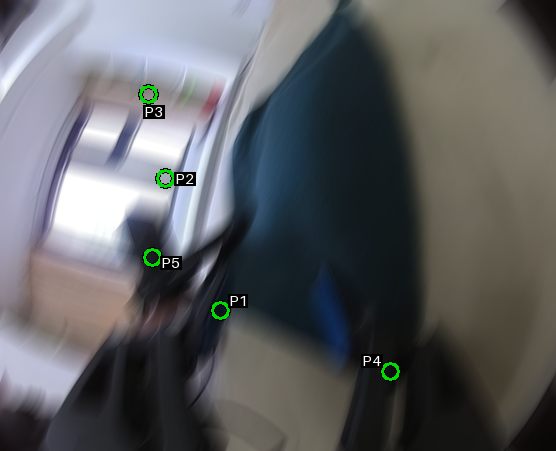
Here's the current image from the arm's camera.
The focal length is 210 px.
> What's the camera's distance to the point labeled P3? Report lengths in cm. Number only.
168.1
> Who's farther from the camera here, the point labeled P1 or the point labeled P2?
point labeled P2
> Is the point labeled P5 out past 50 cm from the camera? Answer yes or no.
No.
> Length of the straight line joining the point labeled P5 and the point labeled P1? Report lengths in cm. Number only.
19.0
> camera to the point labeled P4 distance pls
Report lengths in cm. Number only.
4.6
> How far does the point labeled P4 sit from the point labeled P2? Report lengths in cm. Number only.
235.3
